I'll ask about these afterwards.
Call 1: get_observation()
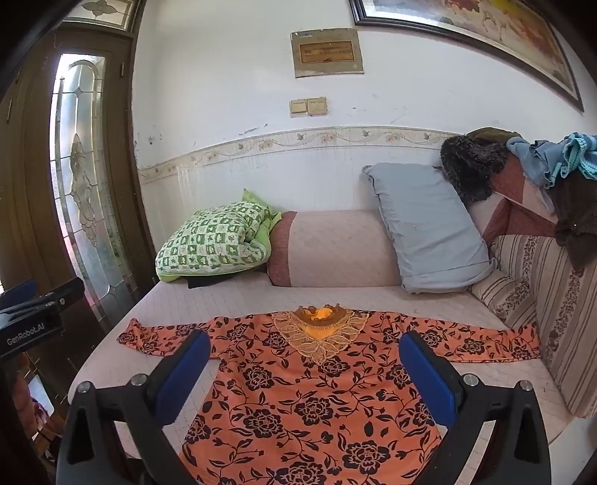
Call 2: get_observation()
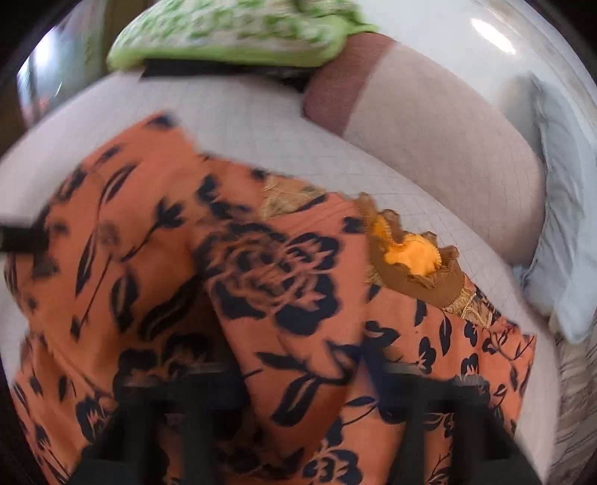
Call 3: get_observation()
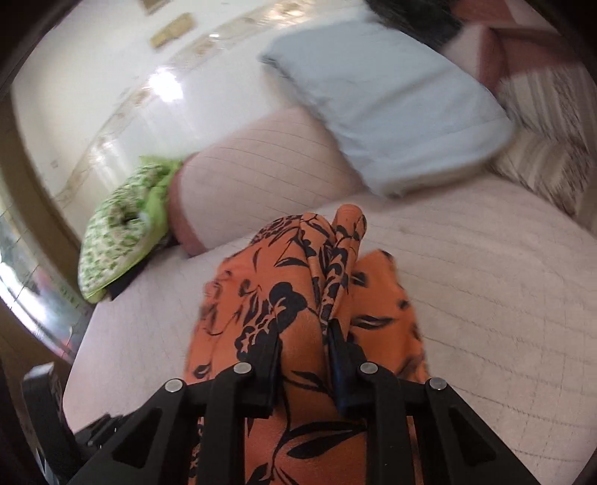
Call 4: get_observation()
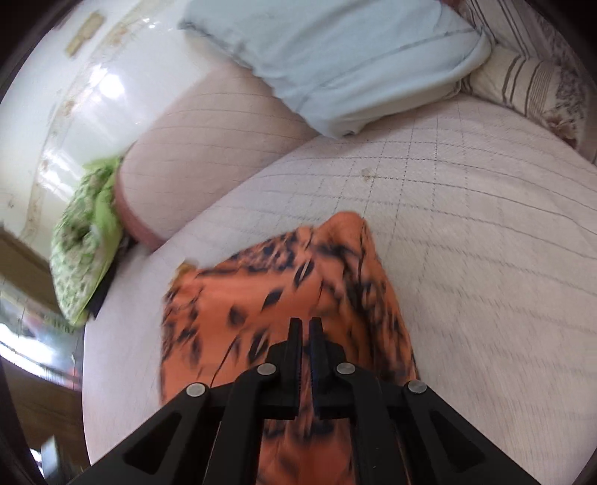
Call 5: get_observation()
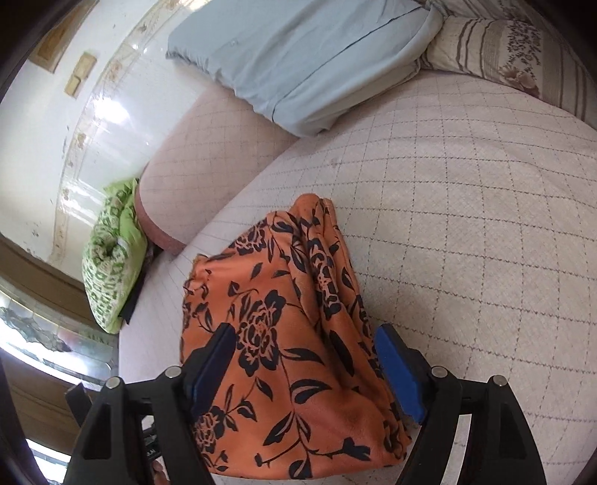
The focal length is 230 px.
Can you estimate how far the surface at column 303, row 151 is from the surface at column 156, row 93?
about 58.7 cm
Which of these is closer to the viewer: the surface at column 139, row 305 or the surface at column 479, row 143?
the surface at column 479, row 143
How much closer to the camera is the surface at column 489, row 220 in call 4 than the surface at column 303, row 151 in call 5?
20.6 cm
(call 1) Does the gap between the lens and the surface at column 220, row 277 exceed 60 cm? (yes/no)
yes
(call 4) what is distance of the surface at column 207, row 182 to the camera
about 39.3 cm
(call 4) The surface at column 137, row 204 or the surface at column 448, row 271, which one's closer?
the surface at column 448, row 271
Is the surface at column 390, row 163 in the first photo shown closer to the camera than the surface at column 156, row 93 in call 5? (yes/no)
no
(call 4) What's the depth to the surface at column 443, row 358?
about 12.5 cm
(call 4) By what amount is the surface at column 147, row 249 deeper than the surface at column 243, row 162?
about 11.6 cm
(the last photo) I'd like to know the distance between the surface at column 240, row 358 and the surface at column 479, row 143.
about 30.1 cm
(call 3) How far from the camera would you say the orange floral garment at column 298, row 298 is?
about 11.3 cm
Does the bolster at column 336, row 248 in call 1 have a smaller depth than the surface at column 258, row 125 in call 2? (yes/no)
no
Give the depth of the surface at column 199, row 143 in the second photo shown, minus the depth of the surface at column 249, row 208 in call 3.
-27.5 cm
